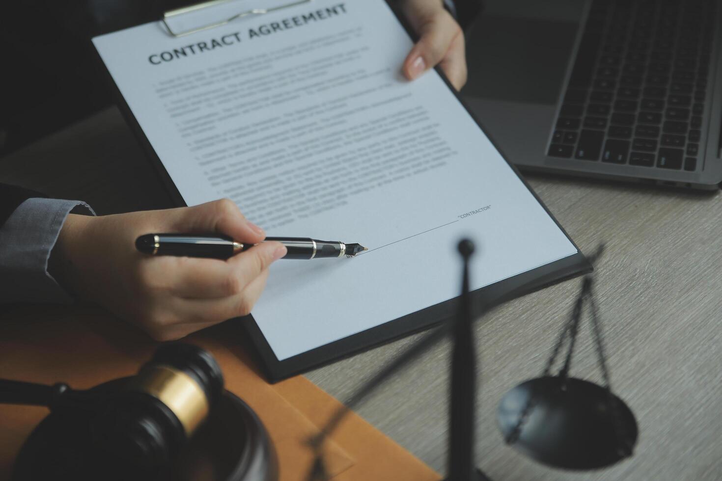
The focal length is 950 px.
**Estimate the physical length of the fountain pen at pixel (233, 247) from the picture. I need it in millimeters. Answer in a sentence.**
Tip to tip, the fountain pen at pixel (233, 247) measures about 147 mm.

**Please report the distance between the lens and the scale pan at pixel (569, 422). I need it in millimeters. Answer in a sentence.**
The depth of the scale pan at pixel (569, 422) is 512 mm.

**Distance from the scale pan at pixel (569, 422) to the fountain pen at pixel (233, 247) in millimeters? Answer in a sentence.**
Measured in 3D, the distance from the fountain pen at pixel (233, 247) to the scale pan at pixel (569, 422) is 236 mm.

